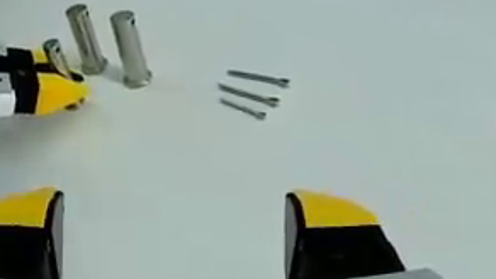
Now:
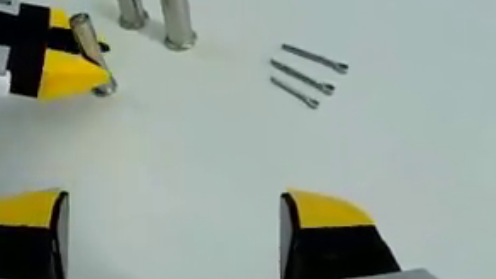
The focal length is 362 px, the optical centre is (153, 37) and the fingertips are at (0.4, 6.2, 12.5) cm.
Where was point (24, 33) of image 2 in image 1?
[17, 64]
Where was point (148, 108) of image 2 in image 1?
[117, 137]
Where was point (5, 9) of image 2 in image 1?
out of view
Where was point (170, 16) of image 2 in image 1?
[126, 58]
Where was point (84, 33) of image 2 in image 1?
[60, 62]
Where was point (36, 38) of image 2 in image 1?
[27, 68]
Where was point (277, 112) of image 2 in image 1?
[230, 126]
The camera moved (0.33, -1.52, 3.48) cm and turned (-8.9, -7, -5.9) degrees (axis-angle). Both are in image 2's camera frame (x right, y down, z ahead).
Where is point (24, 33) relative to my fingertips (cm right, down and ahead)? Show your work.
Match in image 1: (17, 64)
Lens distortion: too large to triangulate
Estimated depth ≈ 22.8 cm
Right of the camera ≈ -8.5 cm
Down from the camera ≈ -0.3 cm
Offset = (right, down, depth) − fingertips = (-8.5, -0.3, 22.8) − (0.4, 6.2, 12.5) = (-8.9, -6.5, 10.3) cm
Would the fingertips close on that exact spot? no
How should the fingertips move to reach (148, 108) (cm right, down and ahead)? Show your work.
Match in image 1: (117, 137)
Lens distortion: too large to triangulate
Estimated depth ≈ 23.5 cm
Right of the camera = (x − centre x) × depth / focal length = (148 − 153) × 23.5 / 362 = -0.3 cm
Down from the camera = (y − centre y) × depth / focal length = (108 − 37) × 23.5 / 362 = 4.6 cm
Offset = (right, down, depth) − fingertips = (-0.3, 4.6, 23.5) − (0.4, 6.2, 12.5) = (-0.7, -1.6, 11.0) cm
Would the fingertips close on that exact spot? no
